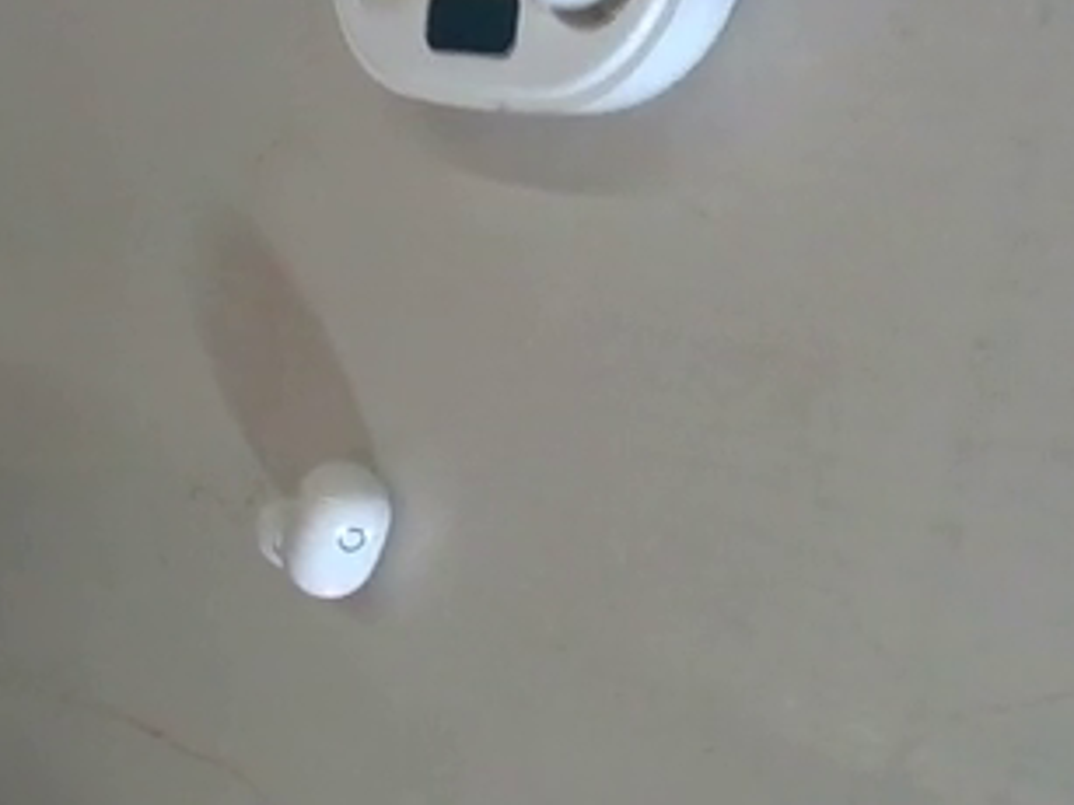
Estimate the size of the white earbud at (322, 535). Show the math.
Actual size ≈ 1.9 cm
Edge pixels: (289, 569), (378, 480)
Size in the image = √((378 - 289)² + (569 - 480)²) = 126 px
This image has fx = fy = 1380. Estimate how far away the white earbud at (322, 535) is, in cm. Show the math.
Distance = focal length · actual size / size in the image = 1380 · 1.9 / 126 = 20.8 cm
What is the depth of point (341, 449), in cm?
22.2
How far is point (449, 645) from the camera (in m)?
0.207
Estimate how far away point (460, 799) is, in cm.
20.8
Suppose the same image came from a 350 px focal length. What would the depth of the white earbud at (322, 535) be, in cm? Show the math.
Distance = focal length · actual size / size in the image = 350 · 1.9 / 126 = 5.3 cm
